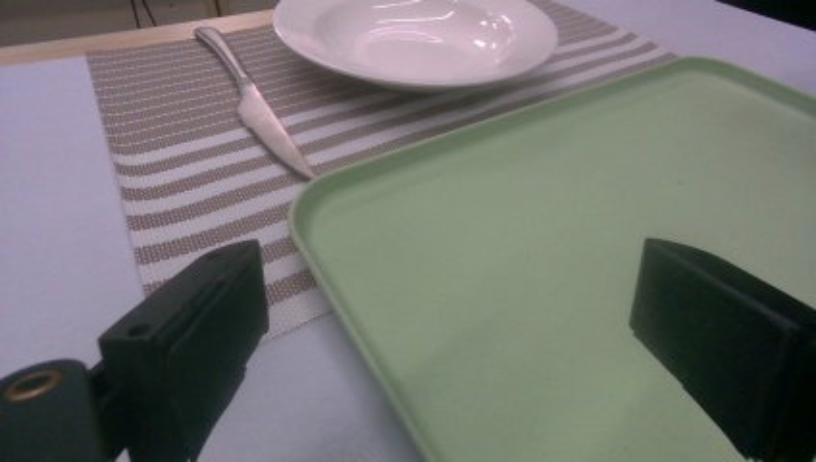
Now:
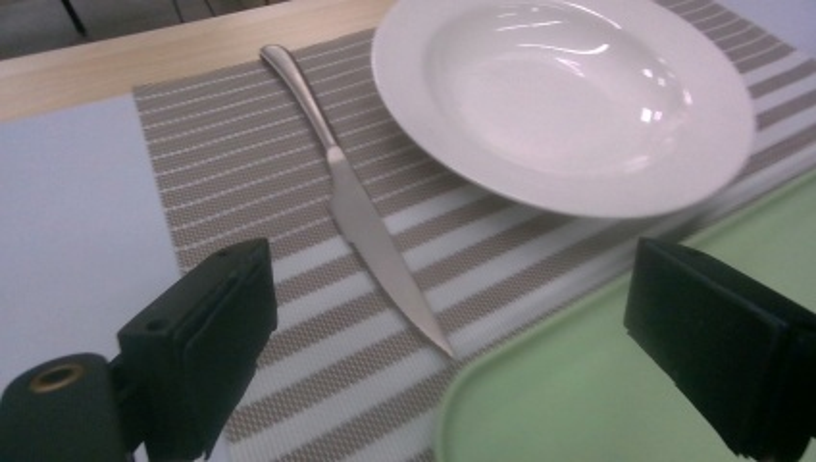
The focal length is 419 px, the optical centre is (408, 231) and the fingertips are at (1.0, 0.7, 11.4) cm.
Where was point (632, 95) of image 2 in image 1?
[475, 38]
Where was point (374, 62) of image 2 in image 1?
[275, 19]
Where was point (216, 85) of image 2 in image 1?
[156, 51]
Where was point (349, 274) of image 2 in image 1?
[246, 147]
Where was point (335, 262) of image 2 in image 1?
[236, 142]
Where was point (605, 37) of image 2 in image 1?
[450, 7]
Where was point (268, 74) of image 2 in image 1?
[200, 45]
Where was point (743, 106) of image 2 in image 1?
[549, 26]
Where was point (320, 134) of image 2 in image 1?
[234, 73]
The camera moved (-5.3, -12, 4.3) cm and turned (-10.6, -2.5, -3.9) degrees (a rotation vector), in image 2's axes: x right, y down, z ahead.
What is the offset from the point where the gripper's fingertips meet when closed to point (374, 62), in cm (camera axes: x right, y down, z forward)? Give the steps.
In image 1: (275, 19)
Lens distortion: small
Without the rotation = (275, 19) rotated by (10.6, 2.5, 3.9) degrees = (299, -95)
Parallax in y = -95 − 62 = -157 px
Pixels from centre = -95 − 231 = -326 px
Depth = (focal length × move down − pixels from centre × move ahead) / parallax = (419 × (-12) − (-326) × 4.3) / (-157) = (-5028 − (-1401.8)) / (-157) = -3626.2 / (-157) = 23.1 cm
Right of the camera = (x − centre x) × depth / focal length = (374 − 408) × 23.1 / 419 = -1.9 cm
Down from the camera = (y − centre y) × depth / focal length = (62 − 231) × 23.1 / 419 = -9.3 cm
From the fingertips = (right, down, depth) − fingertips = (-1.9, -9.3, 23.1) − (1.0, 0.7, 11.4) = (-2.9, -10.0, 11.7) cm
Is that point where the fingertips would close? no
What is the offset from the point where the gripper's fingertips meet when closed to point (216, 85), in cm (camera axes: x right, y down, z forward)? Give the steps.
In image 1: (156, 51)
Lens distortion: small
Without the rotation = (156, 51) rotated by (10.6, 2.5, 3.9) degrees = (171, -62)
Parallax in y = -62 − 85 = -147 px
Pixels from centre = -62 − 231 = -293 px
Depth = (focal length × move down − pixels from centre × move ahead) / parallax = (419 × (-12) − (-293) × 4.3) / (-147) = (-5028 − (-1259.9)) / (-147) = -3768.1 / (-147) = 25.6 cm
Right of the camera = (x − centre x) × depth / focal length = (216 − 408) × 25.6 / 419 = -11.7 cm
Down from the camera = (y − centre y) × depth / focal length = (85 − 231) × 25.6 / 419 = -8.9 cm
From the fingertips = (right, down, depth) − fingertips = (-11.7, -8.9, 25.6) − (1.0, 0.7, 11.4) = (-12.7, -9.6, 14.2) cm
Is that point where the fingertips would close? no
